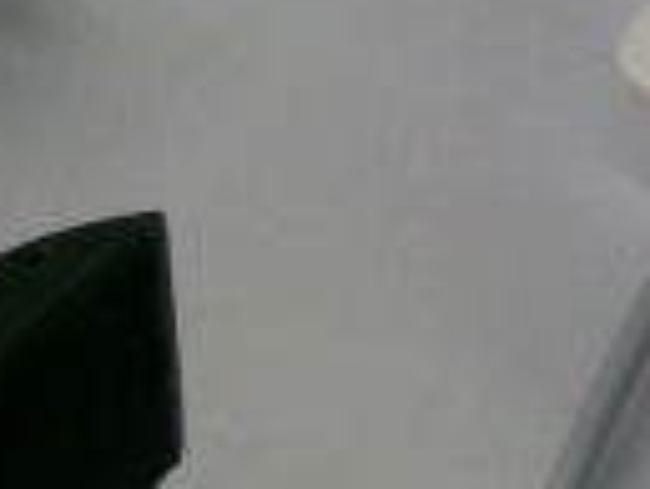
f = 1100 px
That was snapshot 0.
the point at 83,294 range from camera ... 8.5 cm
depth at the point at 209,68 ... 33.0 cm
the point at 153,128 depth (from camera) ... 32.9 cm
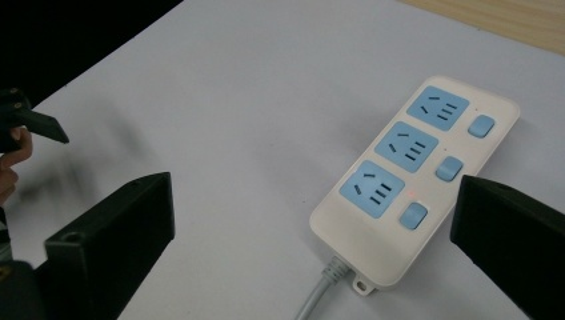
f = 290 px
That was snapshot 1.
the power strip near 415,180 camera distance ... 19.9 cm
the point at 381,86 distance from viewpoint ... 28.0 cm
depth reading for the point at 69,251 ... 5.6 cm
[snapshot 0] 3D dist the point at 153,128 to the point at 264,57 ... 3.7 cm
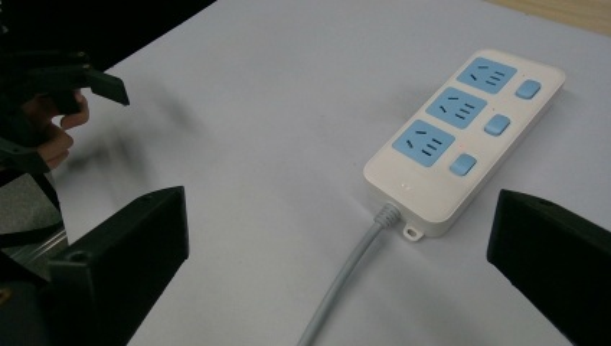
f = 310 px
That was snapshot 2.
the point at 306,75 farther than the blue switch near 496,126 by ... 13.0 cm
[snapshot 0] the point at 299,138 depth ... 29.9 cm
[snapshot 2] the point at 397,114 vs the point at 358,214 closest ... The point at 358,214
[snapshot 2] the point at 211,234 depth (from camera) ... 27.5 cm
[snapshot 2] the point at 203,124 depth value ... 35.6 cm
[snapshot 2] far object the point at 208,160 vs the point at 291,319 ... The point at 208,160
